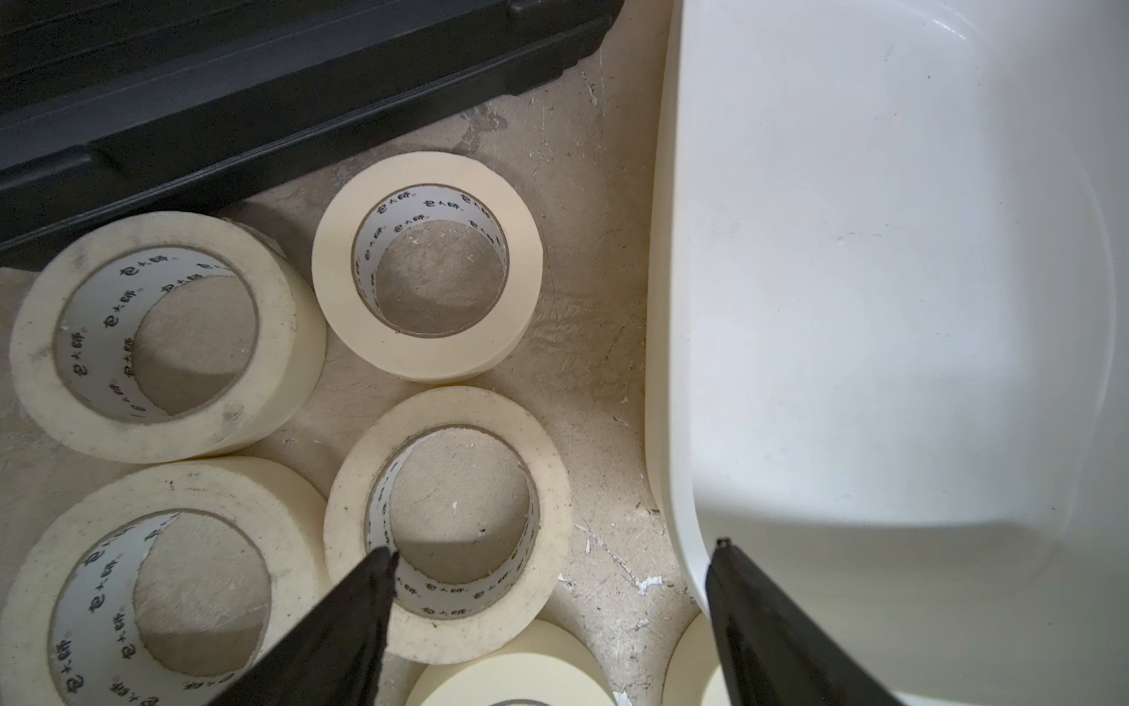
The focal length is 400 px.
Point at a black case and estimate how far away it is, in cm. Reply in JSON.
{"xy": [182, 104], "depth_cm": 16.5}
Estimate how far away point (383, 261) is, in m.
0.238
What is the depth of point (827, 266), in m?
0.281
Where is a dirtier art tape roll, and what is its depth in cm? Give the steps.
Position in the image: (139, 251)
Edge pixels: (150, 214), (184, 458)
Span in the image = sqrt((184 - 150)**2 + (458 - 214)**2) = 246 px
Actual span ~ 11.0 cm
Depth = focal length * actual span / span in the image = 400 * 11.0 / 246 = 17.9 cm
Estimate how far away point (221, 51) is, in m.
0.167
